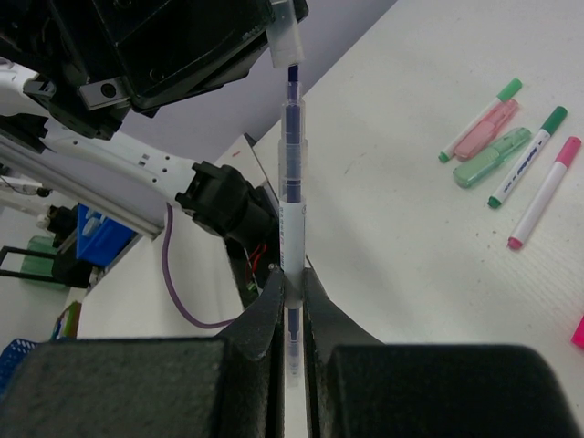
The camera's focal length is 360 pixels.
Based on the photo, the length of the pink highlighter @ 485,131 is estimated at 8.8 centimeters.
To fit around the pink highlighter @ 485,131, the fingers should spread 2.6 centimeters.
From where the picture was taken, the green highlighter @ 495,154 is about 37.8 centimeters away.
